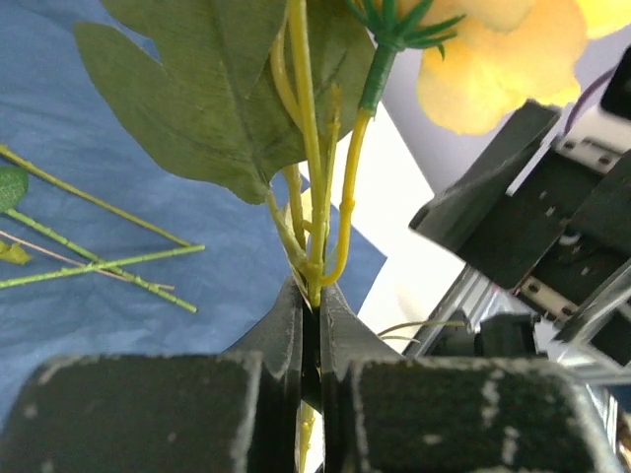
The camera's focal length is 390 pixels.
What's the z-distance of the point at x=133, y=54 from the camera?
From where the picture was taken, the point at x=133, y=54 is about 9.8cm away.
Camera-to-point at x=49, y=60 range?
From the lens, the point at x=49, y=60 is about 35.7cm away.
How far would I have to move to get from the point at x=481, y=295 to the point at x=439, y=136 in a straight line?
Taking depth into account, the point at x=481, y=295 and the point at x=439, y=136 are 32.7cm apart.
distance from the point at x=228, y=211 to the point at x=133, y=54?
As the crow flies, the point at x=228, y=211 to the point at x=133, y=54 is 33.7cm.
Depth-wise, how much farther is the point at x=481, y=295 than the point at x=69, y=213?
The depth of the point at x=481, y=295 exceeds that of the point at x=69, y=213 by 42.0cm.
